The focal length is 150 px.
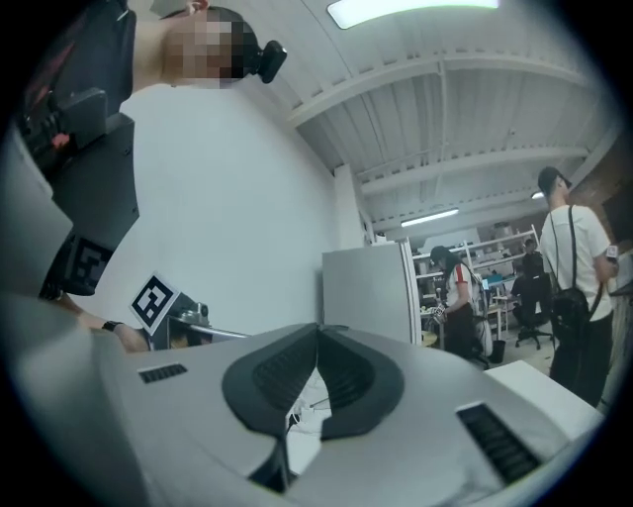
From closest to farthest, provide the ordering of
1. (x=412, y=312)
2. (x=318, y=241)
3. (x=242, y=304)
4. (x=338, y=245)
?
(x=242, y=304), (x=412, y=312), (x=318, y=241), (x=338, y=245)

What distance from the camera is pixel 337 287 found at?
0.89m

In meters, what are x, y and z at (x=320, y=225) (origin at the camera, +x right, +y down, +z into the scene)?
(0.042, -0.205, 1.306)

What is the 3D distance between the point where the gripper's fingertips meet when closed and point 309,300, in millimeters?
899

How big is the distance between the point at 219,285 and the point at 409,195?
3.23 metres

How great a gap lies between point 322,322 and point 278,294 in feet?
1.58

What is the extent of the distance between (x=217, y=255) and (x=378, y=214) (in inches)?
134.83

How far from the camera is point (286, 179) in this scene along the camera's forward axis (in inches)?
39.05

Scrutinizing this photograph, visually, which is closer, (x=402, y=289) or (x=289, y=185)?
(x=402, y=289)

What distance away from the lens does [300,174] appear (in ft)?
3.83

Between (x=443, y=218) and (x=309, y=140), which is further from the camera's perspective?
(x=443, y=218)

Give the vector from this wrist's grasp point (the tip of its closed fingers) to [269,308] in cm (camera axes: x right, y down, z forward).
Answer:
(-22.0, 23.9, 56.8)

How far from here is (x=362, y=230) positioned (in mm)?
1655

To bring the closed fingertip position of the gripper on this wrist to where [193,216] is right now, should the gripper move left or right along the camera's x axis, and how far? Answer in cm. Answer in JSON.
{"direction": "left", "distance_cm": 44.3}

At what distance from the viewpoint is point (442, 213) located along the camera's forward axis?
228.1 centimetres

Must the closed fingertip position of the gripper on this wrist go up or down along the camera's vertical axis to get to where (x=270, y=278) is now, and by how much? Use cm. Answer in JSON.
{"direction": "down", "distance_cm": 10.0}

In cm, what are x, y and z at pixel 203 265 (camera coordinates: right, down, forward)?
(-40.5, 6.3, 45.5)

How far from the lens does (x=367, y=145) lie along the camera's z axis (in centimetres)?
160.8

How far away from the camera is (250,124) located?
0.76 m

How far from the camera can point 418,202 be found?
272.0cm

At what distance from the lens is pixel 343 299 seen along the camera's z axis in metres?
0.85

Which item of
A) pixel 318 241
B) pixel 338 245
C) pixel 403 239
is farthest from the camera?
pixel 403 239

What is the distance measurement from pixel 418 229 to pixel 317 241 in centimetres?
330.1

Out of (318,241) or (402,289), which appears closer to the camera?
(402,289)

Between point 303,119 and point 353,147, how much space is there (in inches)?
31.18

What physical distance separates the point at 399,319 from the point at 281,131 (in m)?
1.61

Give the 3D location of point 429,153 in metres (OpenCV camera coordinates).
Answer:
(1.608, -1.336, 1.588)
